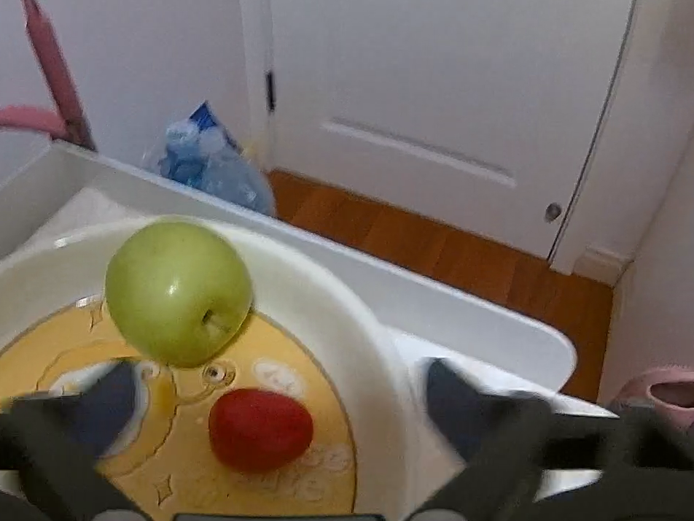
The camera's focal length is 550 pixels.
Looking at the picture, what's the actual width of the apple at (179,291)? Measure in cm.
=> 5.7 centimetres
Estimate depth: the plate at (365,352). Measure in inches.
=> 7.6 inches
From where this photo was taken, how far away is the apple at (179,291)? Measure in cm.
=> 19.1 centimetres
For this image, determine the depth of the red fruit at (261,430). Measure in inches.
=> 6.9 inches
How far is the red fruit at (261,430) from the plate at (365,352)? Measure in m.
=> 0.047 metres
